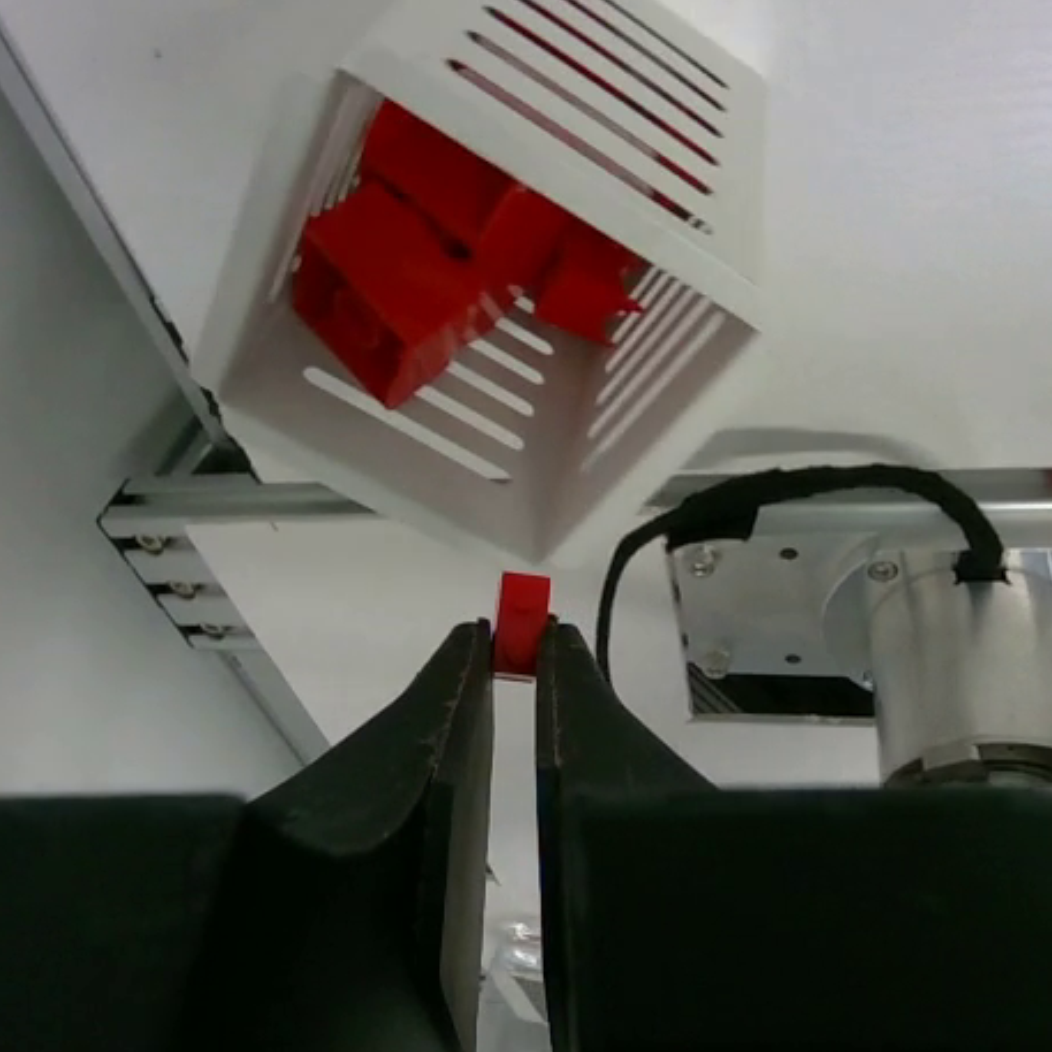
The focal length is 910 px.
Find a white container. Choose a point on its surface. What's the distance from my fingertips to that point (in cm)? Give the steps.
Where the fingertips would meet: at (517, 638), depth ≈ 14.9 cm
White container: at (532, 454), depth ≈ 21.1 cm
Forward = object depth − fingertip depth = 21.1 − 14.9 = 6.2 cm
Right of the fingertips ≈ 0.1 cm
Down from the fingertips ≈ -3.5 cm
Total distance = √(forward² + right² + down²) = √(6.2² + 0.1² + (-3.5)²) = 7.1 cm
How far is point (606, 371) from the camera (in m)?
0.218
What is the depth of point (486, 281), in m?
0.184
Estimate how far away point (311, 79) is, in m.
0.126
